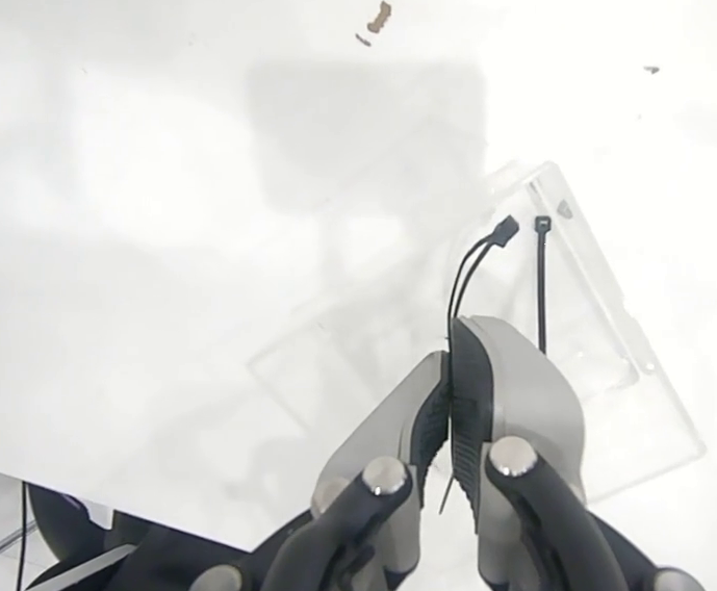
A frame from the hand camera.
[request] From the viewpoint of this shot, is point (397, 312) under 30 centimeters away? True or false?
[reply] true
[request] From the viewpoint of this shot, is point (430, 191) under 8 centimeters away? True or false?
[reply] false
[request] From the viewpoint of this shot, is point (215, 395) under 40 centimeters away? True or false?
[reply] true
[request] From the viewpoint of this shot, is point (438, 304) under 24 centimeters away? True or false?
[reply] true
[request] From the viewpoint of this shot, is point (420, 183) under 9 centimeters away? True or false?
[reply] false
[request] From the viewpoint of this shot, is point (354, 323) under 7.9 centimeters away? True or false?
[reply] false
